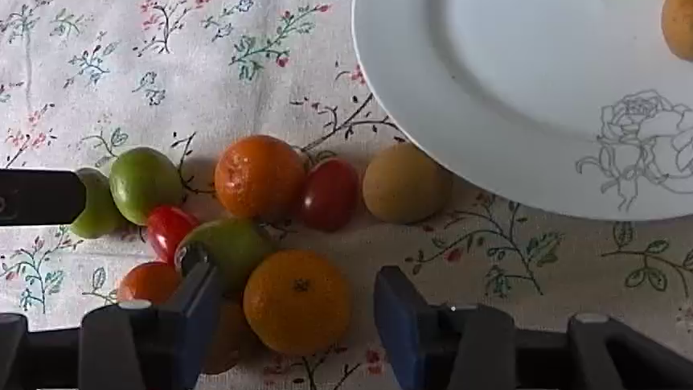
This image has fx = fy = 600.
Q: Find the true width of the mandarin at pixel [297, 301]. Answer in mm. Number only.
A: 34
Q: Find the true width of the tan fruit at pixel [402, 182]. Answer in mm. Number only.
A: 28
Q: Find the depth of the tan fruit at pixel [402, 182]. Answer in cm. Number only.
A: 19.3
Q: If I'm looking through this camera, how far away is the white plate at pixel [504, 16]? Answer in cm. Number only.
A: 23.0
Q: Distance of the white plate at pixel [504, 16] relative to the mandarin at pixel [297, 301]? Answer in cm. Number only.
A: 14.1
